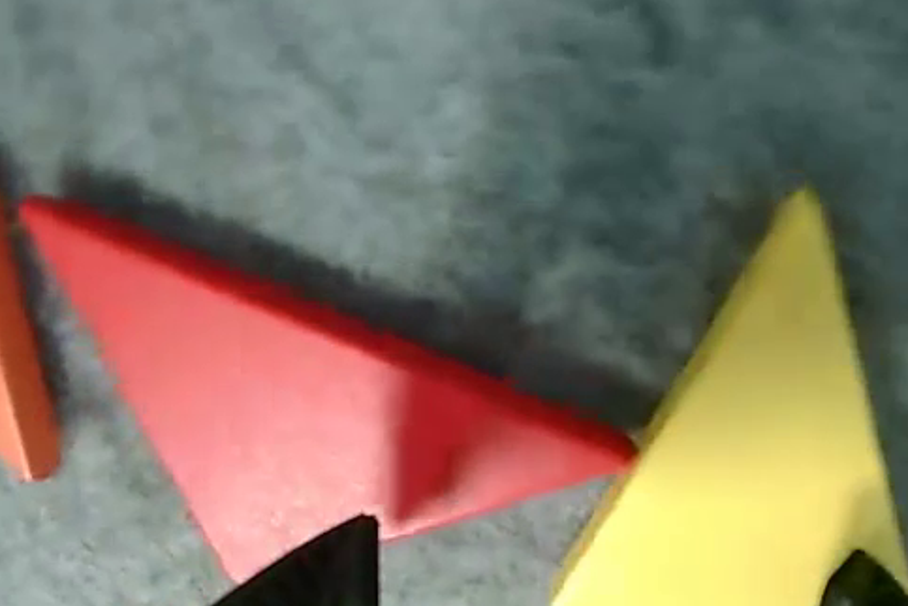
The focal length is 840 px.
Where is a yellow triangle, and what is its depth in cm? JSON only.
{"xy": [704, 561], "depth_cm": 12.3}
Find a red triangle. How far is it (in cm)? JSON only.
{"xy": [294, 420], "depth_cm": 12.8}
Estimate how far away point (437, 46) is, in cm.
11.3
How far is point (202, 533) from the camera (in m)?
0.151
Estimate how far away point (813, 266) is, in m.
0.105
